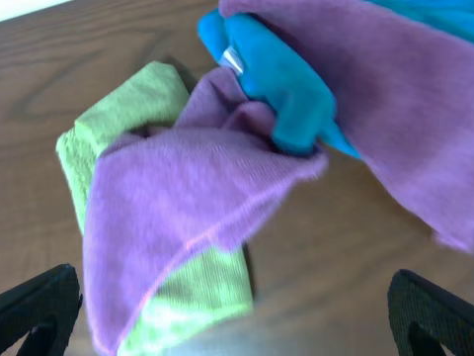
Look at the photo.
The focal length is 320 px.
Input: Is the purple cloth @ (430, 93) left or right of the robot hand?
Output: Right.
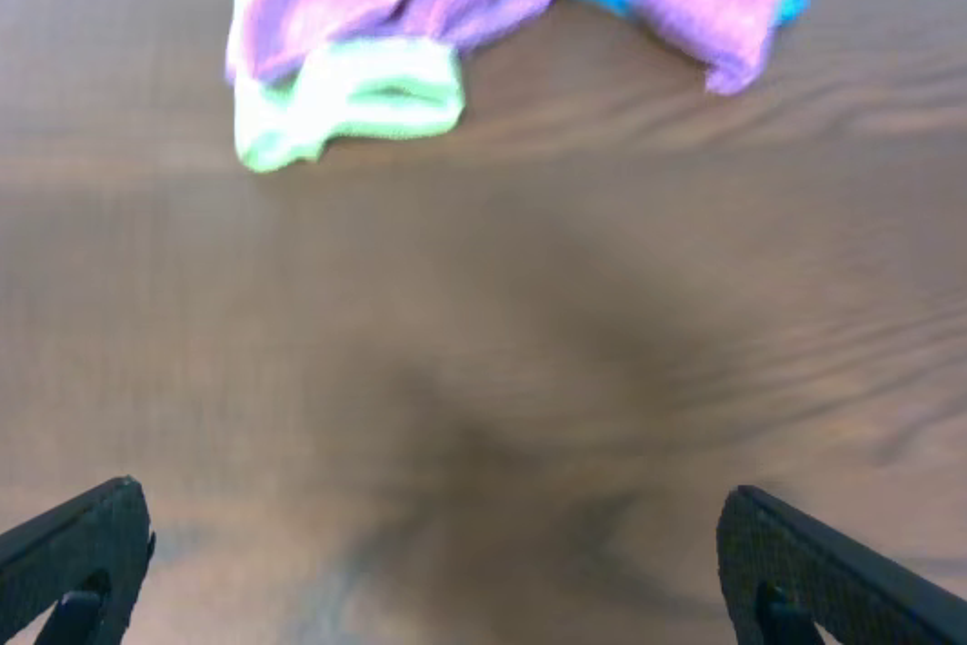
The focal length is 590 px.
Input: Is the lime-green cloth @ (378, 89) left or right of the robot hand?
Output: Left.
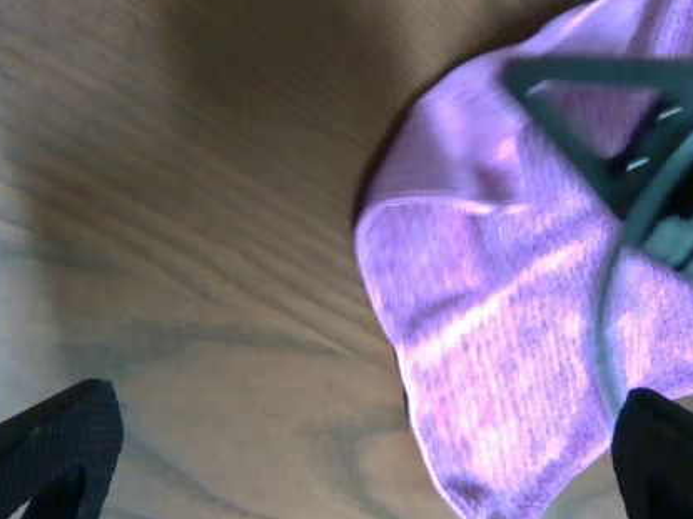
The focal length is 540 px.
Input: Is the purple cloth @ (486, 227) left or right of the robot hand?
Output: Right.
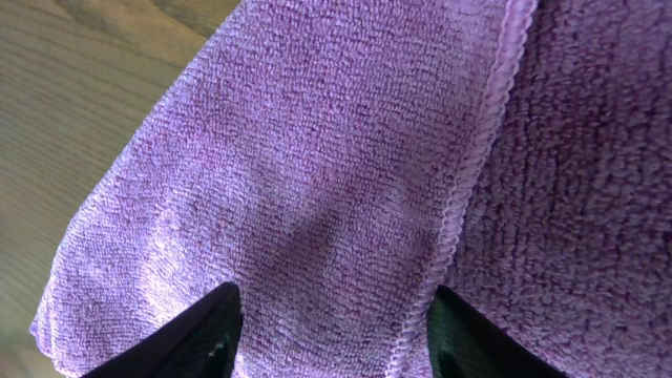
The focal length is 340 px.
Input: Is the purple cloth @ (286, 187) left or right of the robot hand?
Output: Left.
